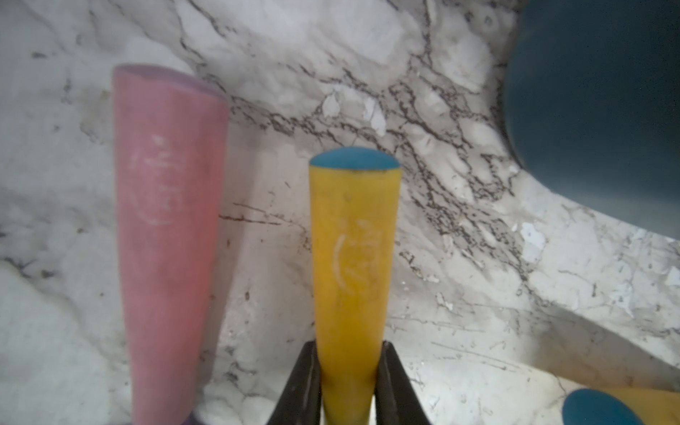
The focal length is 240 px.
Prompt: how much further is point x=613, y=296 than point x=98, y=387 from the cam
No need to be exact.
Response: 3 cm

Prompt: Checking: how far is point x=332, y=36 from my camera right now? No need to be exact.
Response: 9 cm

Prompt: Measure how far point x=98, y=387 and point x=261, y=130 are from each other. No need to be exact.
Response: 11 cm

Prompt: Is it point x=472, y=124 or point x=616, y=94 that's closer to the camera?
Response: point x=616, y=94

Prompt: Between point x=332, y=36 and point x=283, y=164, how far is it? No need to be exact.
Response: 5 cm

Prompt: Depth reading at point x=261, y=130? No need to be exact.
Response: 9 cm

Prompt: Give the depth of point x=283, y=164 relative to the camera. No need to be exact.
Response: 9 cm

Prompt: What is the true 3D distance from point x=613, y=296 to point x=616, y=94? No need to be exact.
Response: 11 cm

